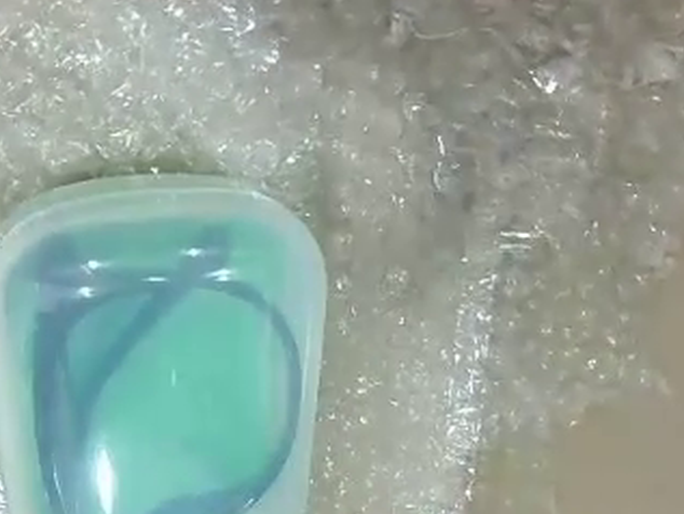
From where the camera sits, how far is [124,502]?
134 mm

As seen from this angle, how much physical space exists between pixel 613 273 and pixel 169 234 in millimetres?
89

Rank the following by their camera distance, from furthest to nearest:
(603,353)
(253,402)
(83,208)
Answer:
(603,353) > (253,402) > (83,208)

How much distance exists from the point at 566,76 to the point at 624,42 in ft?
0.046

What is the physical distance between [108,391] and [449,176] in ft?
0.261

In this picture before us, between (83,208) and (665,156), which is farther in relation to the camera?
(665,156)

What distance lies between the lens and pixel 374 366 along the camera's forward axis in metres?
0.174

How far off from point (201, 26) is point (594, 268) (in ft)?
0.297

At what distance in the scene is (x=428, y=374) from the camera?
0.591 feet

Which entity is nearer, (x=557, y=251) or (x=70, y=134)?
(x=70, y=134)

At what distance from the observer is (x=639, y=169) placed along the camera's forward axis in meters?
0.144

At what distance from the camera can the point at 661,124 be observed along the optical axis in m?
0.138

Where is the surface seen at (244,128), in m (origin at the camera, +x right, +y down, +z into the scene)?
(-0.017, -0.024, 0.142)

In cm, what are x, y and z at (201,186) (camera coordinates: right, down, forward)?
(-2.3, -1.2, 12.8)

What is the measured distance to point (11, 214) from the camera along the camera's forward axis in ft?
0.422

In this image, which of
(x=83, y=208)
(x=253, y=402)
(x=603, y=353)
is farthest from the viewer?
(x=603, y=353)

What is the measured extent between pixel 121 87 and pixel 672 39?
99 millimetres

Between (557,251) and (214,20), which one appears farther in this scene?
(557,251)

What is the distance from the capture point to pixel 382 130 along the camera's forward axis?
5.96 inches

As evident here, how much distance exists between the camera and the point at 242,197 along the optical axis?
12.6 centimetres

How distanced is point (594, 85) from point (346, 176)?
0.171 ft

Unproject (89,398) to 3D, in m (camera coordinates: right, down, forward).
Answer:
(-0.042, 0.024, 0.125)

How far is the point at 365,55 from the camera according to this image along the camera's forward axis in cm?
14.5
